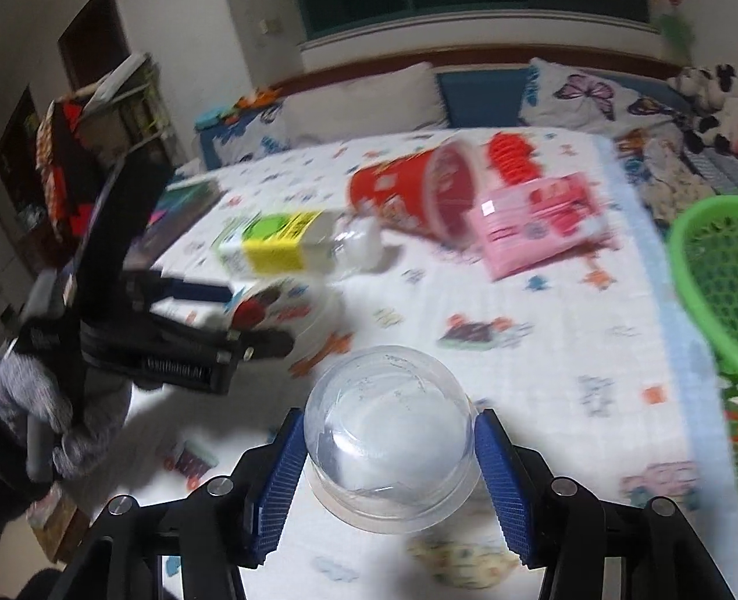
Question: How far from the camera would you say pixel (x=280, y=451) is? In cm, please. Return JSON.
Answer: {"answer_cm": 9.2}

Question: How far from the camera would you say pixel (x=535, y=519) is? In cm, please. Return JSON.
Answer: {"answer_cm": 6.1}

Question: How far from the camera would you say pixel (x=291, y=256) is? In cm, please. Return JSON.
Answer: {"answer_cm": 28.9}

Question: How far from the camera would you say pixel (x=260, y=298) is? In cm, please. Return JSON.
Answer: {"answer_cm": 27.7}

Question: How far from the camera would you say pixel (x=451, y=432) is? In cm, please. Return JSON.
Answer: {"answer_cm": 11.0}

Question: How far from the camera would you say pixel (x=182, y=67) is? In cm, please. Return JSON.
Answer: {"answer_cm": 145.7}

